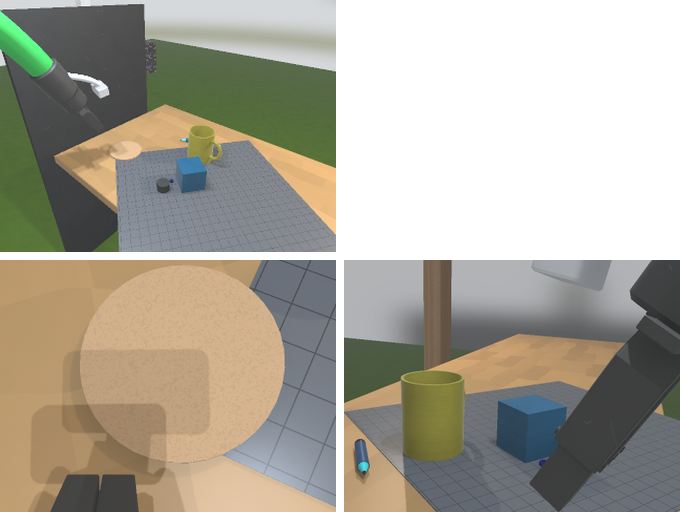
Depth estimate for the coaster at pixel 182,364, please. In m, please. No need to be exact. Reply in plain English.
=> The coaster at pixel 182,364 has a depth from the camera of 0.21 meters.
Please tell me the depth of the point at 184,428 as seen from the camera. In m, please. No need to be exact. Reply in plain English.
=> The camera depth at the point at 184,428 is 0.20 meters.
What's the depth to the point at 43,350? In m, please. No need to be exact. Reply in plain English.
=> Looking through the camera, the point at 43,350 is about 0.22 meters away.
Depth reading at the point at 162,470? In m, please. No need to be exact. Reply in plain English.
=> The camera sees the point at 162,470 at a depth of 0.21 meters.
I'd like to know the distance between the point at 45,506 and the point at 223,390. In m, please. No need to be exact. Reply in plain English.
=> The point at 45,506 and the point at 223,390 are 0.10 meters apart.
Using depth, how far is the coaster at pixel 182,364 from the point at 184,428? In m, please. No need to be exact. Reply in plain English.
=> As the crow flies, the coaster at pixel 182,364 to the point at 184,428 is 0.03 meters.
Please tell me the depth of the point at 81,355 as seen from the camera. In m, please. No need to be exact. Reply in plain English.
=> The estimated depth of the point at 81,355 from the camera is 0.22 meters.
